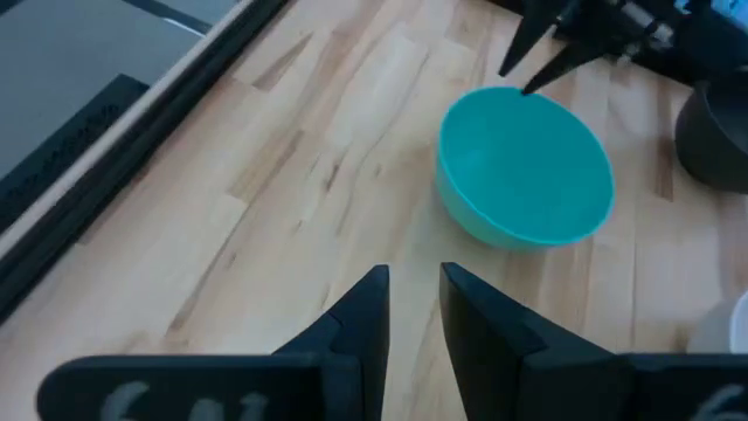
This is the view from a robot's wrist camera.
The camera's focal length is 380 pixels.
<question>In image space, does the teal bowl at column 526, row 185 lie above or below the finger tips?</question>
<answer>above</answer>
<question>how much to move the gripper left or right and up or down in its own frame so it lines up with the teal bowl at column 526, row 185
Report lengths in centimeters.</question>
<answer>right: 13.3 cm, down: 4.3 cm</answer>
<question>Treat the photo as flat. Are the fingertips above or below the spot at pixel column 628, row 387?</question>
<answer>above</answer>
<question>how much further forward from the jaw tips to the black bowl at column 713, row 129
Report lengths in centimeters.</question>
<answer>about 29.3 cm</answer>
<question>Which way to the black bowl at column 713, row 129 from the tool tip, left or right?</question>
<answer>right</answer>
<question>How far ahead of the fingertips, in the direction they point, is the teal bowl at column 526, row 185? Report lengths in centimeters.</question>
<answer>about 25.7 cm</answer>
